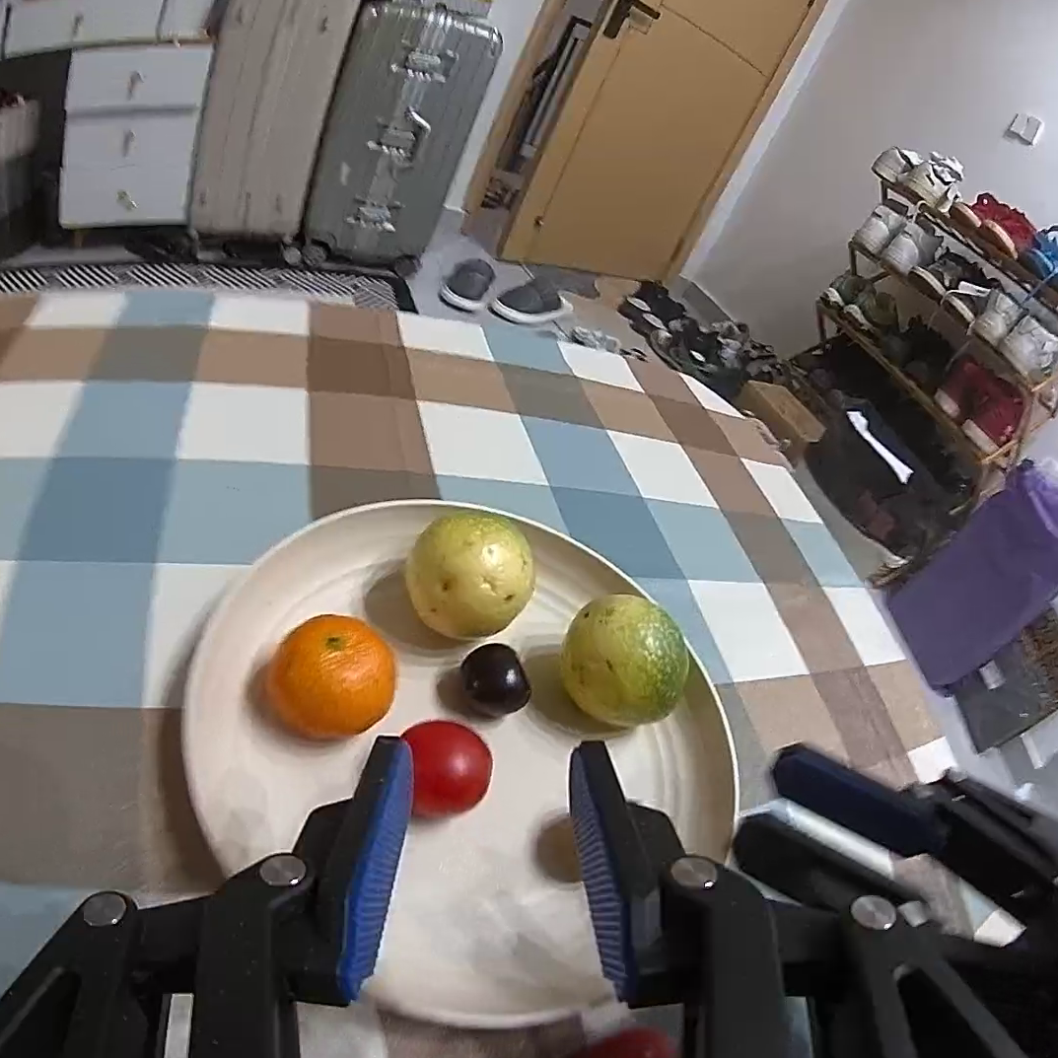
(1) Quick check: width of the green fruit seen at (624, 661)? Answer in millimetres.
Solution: 50
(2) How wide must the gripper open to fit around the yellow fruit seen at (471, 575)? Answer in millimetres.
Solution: 47
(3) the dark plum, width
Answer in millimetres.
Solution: 24
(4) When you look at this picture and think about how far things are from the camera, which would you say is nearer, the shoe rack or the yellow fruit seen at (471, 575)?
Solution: yellow fruit
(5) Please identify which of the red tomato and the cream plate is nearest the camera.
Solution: red tomato
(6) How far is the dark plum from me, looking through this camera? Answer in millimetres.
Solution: 213
